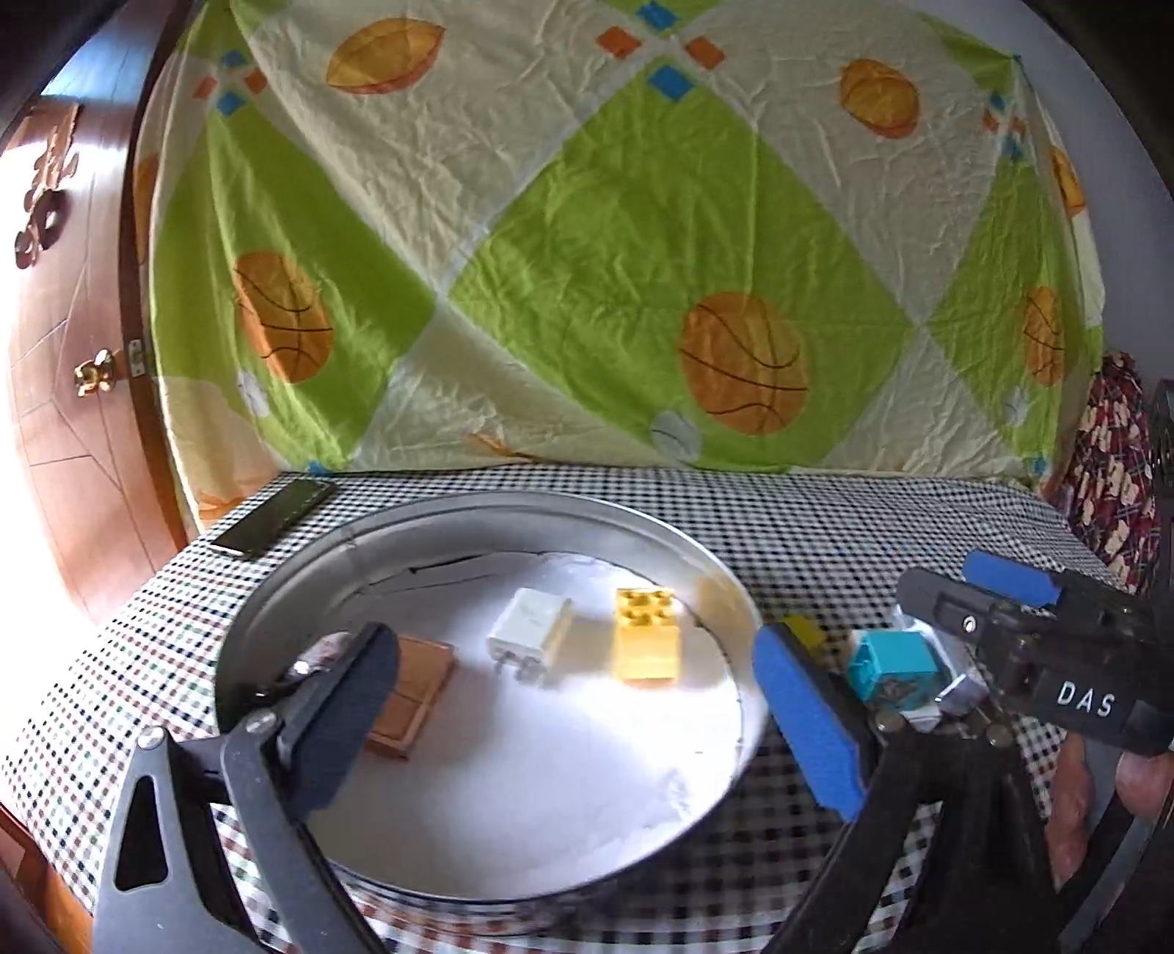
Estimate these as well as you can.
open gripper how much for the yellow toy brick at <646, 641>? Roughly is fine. 3cm
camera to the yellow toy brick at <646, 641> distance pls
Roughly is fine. 22cm
